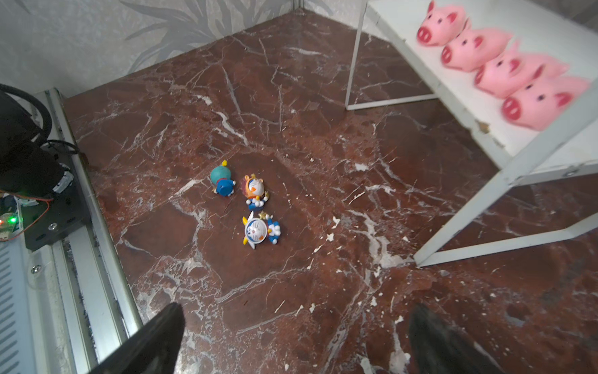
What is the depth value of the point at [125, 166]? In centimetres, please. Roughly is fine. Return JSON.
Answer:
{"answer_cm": 37}
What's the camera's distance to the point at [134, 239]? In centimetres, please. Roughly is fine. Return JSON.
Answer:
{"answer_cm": 30}
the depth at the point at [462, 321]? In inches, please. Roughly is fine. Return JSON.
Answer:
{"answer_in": 10}
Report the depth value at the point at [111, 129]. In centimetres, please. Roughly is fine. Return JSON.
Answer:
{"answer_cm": 42}
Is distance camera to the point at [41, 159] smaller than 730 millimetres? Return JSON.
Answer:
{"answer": true}
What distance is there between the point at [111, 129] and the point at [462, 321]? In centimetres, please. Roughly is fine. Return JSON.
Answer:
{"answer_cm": 60}
